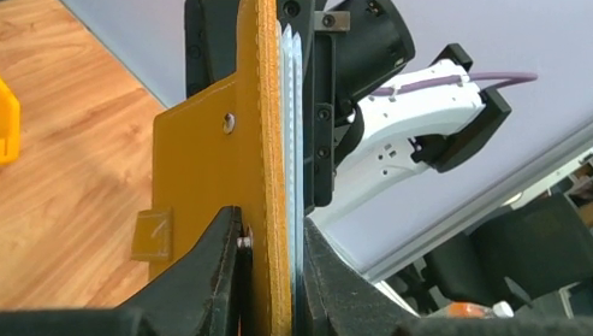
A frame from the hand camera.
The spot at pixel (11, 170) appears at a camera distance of 59.8 cm.
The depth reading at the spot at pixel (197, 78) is 24.1 cm.
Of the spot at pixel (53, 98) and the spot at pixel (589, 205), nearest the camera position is the spot at pixel (53, 98).
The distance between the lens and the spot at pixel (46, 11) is 81.9 cm.
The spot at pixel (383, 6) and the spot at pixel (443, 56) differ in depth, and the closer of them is the spot at pixel (383, 6).
